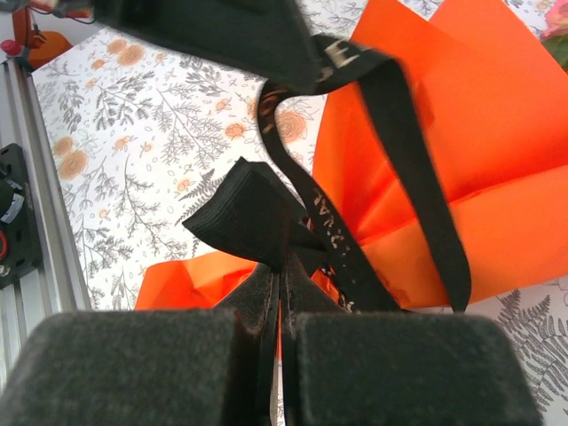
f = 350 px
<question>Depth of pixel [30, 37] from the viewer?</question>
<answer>22.2 in</answer>
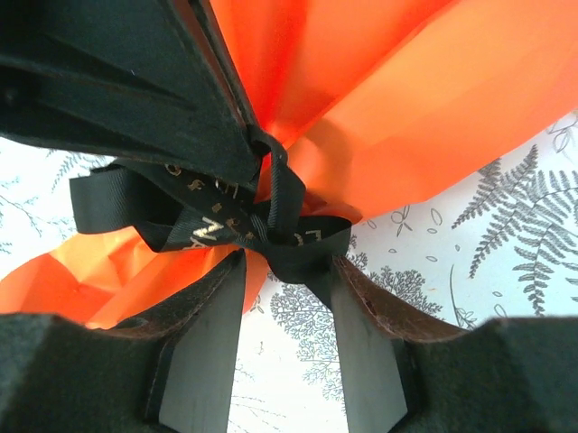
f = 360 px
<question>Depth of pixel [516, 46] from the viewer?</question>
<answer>4.9 in</answer>
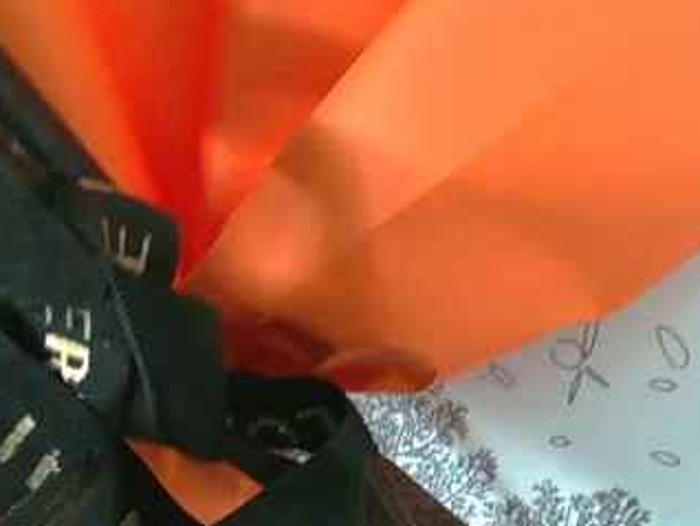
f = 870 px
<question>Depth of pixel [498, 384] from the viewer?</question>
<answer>7.9 in</answer>
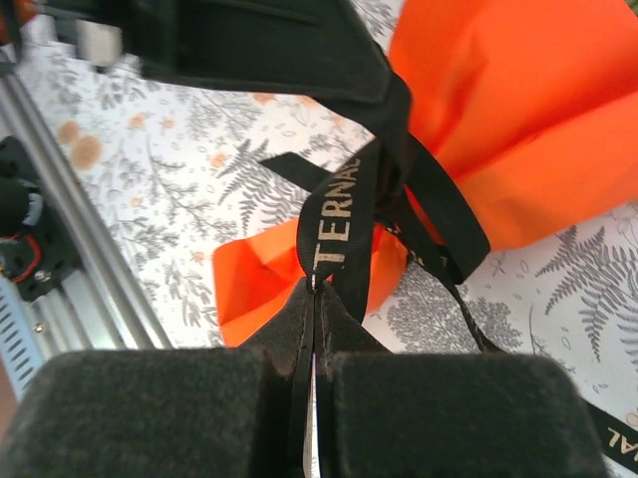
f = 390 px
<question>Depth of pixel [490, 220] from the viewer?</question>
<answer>9.9 in</answer>
